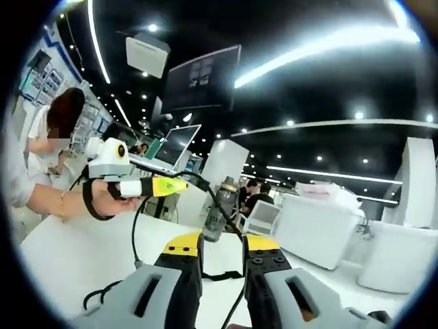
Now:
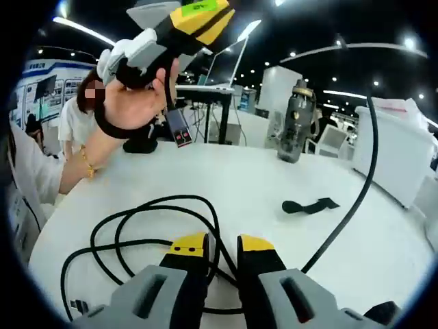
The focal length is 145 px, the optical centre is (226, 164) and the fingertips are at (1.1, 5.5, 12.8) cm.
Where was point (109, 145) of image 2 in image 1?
[84, 212]
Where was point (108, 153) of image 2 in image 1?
[80, 214]
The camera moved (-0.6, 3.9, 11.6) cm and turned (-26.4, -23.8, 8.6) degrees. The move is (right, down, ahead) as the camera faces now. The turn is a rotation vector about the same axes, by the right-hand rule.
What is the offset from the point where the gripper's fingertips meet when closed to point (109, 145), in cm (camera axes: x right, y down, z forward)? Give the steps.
In image 1: (84, 212)
Lens distortion: too large to triangulate
Depth by eye ≈ 14.7 cm
Right of the camera ≈ -15.8 cm
Down from the camera ≈ -2.6 cm
Offset = (right, down, depth) − fingertips = (-15.8, -2.6, 14.7) − (1.1, 5.5, 12.8) = (-16.9, -8.1, 1.9) cm
Is that point where the fingertips would close? no
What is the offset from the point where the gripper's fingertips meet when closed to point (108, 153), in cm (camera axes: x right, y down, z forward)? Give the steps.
In image 1: (80, 214)
Lens distortion: too large to triangulate
Depth by eye ≈ 15.6 cm
Right of the camera ≈ -17.0 cm
Down from the camera ≈ -1.6 cm
Offset = (right, down, depth) − fingertips = (-17.0, -1.6, 15.6) − (1.1, 5.5, 12.8) = (-18.1, -7.1, 2.8) cm
Is that point where the fingertips would close? no
